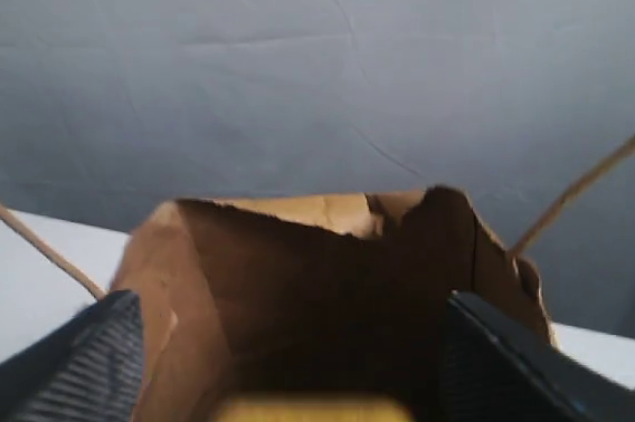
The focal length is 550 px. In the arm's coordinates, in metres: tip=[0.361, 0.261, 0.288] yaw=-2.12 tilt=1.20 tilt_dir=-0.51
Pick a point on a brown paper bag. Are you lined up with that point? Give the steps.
Brown paper bag: pixel (296, 284)
Where the gripper would land if lowered straight down: below the picture
Gap right in the picture ≈ -0.001 m
Gap up in the picture ≈ 0.132 m
Picture right, in the arm's axes = (cos(yaw), sin(yaw)) = (cos(-2.12), sin(-2.12)) = (-0.522, -0.853)
Picture up, in the arm's axes = (-sin(yaw), cos(yaw)) = (0.853, -0.522)
Move = gap right * picture right + gap up * picture up = -0.001 * (-0.522, -0.853) + 0.132 * (0.853, -0.522) = (0.113, -0.068) m
Goal = tip + move = (0.361, 0.261) + (0.113, -0.068) = (0.474, 0.193) m
Length of the move = sqrt(0.113^2 + (-0.068)^2) = 0.132 m
Lined up (within 0.02 m)? 0.132 >= 0.02, so no
